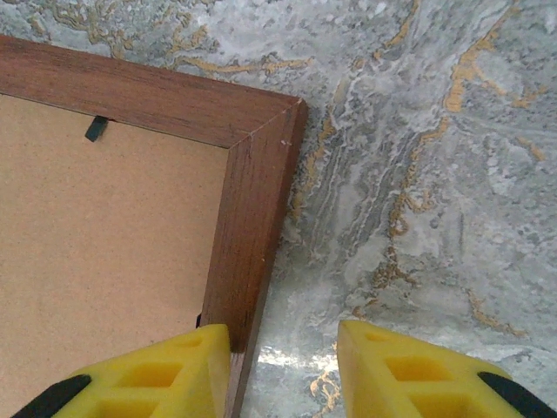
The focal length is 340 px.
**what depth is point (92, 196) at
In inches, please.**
about 4.1in

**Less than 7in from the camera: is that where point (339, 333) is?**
yes

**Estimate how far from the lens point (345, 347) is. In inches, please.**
about 3.2in

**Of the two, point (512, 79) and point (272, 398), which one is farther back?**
point (272, 398)

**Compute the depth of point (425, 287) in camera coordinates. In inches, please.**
about 3.8in

